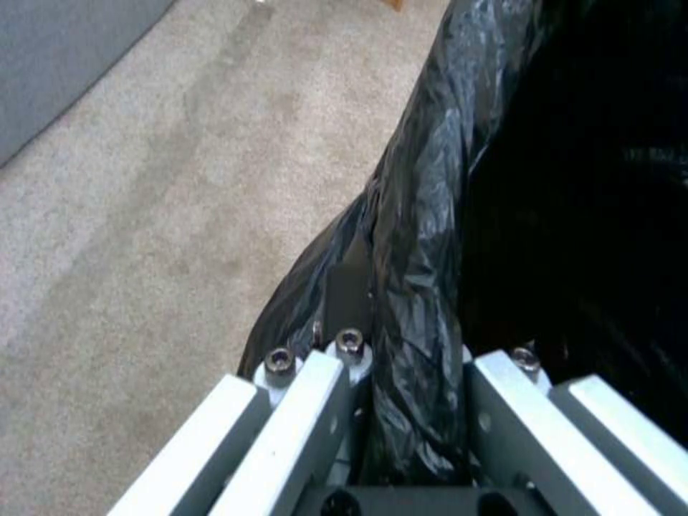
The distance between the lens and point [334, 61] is 73.0 centimetres.
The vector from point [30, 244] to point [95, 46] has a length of 25.5 centimetres.
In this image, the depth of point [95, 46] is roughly 52.4 centimetres.
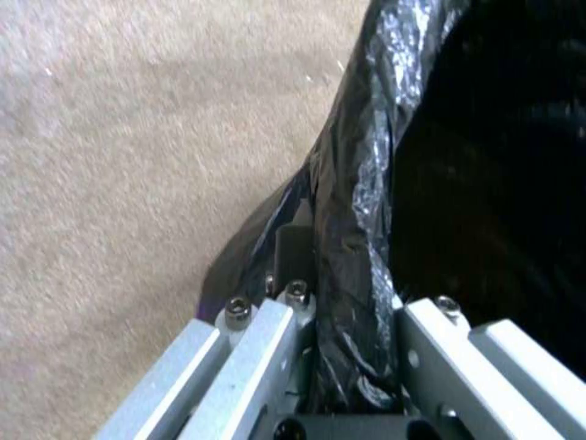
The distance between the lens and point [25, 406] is 22.7 centimetres.
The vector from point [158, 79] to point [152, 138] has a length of 5.3 centimetres.
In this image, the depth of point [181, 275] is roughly 30.1 centimetres.
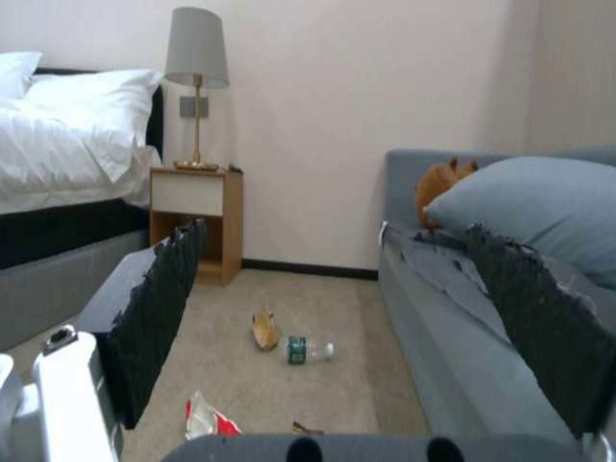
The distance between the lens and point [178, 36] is 150.7 centimetres.
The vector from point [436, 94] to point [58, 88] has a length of 206.6 centimetres.
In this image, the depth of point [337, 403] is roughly 85.2 centimetres.
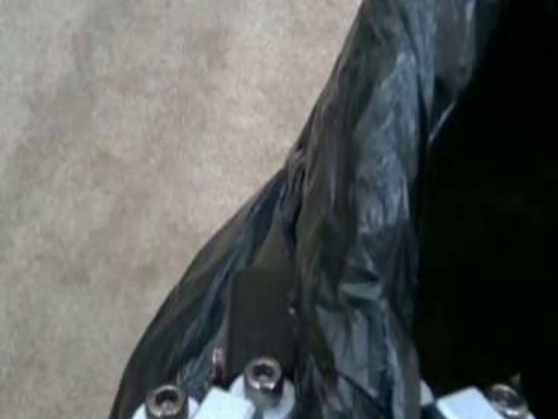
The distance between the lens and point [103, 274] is 45.1 centimetres.
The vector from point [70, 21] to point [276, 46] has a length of 26.5 centimetres.
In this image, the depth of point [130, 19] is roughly 63.5 centimetres.
